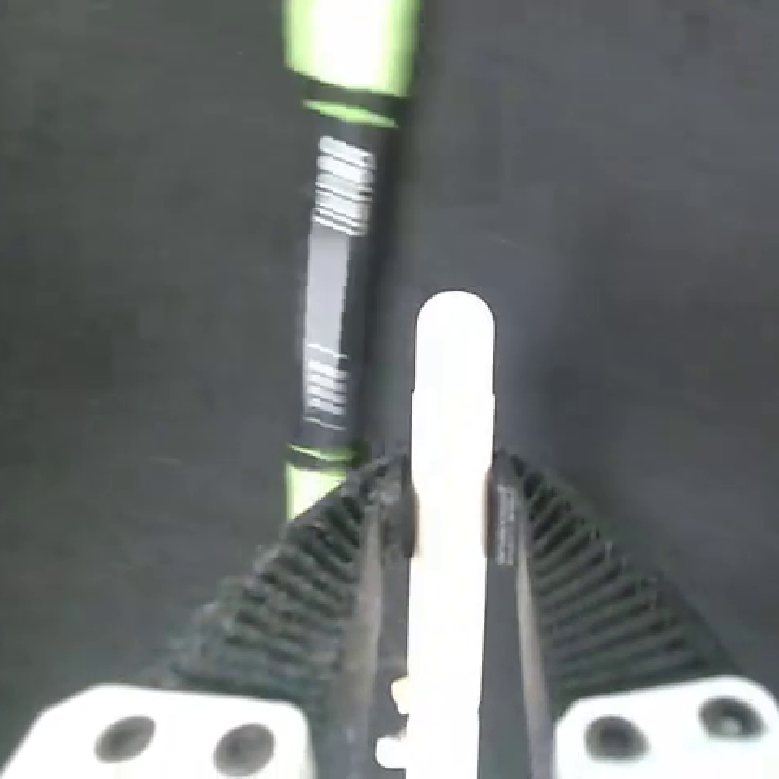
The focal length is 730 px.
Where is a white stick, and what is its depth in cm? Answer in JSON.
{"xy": [455, 391], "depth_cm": 11.8}
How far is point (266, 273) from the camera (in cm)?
15.0
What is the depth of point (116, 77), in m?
0.14
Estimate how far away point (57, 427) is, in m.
0.16
